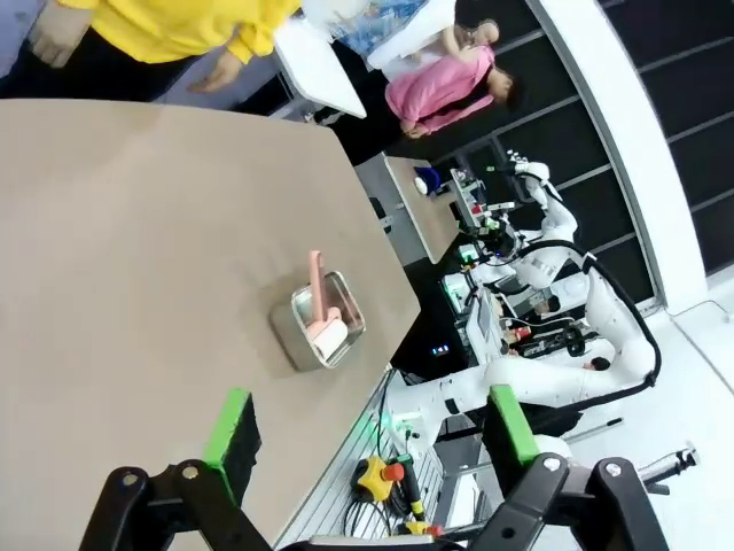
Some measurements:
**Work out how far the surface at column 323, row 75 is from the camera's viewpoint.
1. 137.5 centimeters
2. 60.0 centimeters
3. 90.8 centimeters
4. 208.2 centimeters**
1

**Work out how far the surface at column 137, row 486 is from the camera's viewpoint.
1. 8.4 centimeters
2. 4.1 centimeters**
1

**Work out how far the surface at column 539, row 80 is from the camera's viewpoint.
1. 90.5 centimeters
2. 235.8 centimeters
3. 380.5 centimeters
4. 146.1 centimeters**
3

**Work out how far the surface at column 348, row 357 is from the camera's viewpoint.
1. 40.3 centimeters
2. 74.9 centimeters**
2

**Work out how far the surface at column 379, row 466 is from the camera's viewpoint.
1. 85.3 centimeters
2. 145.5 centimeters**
1

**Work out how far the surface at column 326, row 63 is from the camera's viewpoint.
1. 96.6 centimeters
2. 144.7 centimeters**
2

